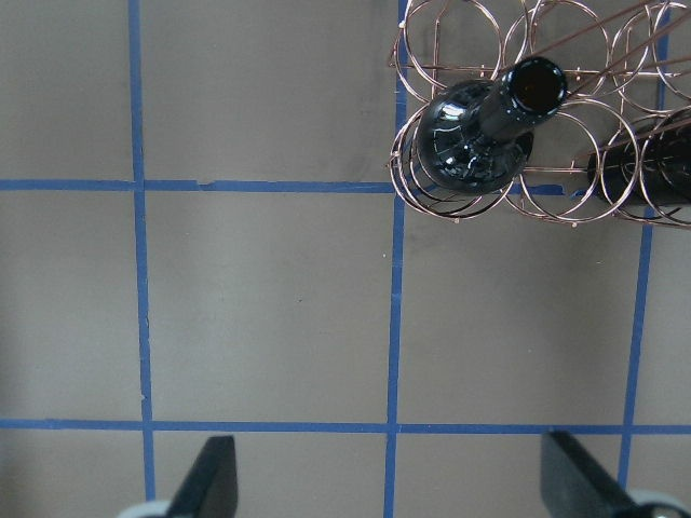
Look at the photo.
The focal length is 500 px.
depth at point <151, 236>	18.6 in
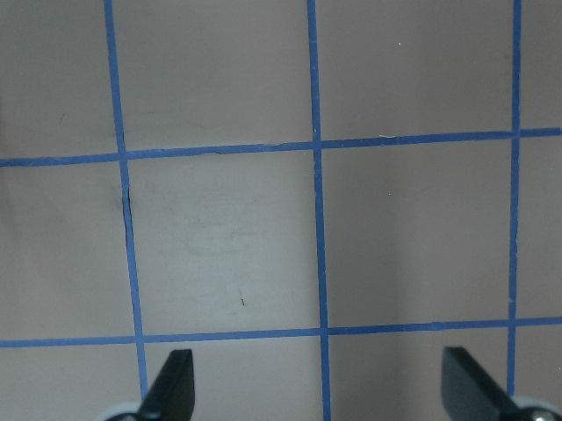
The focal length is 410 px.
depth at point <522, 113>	19.2 in
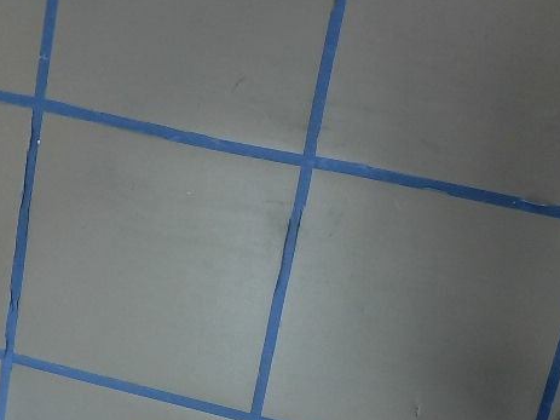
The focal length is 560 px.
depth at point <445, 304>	18.3 in
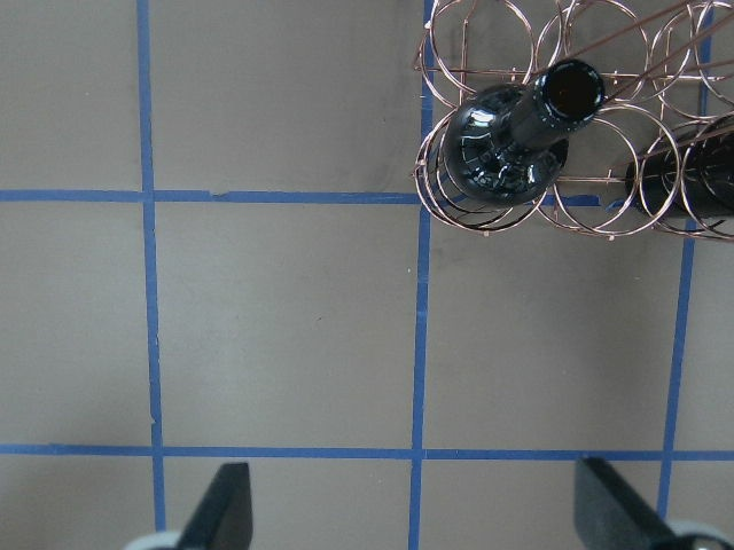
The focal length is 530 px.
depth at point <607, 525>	4.9 in
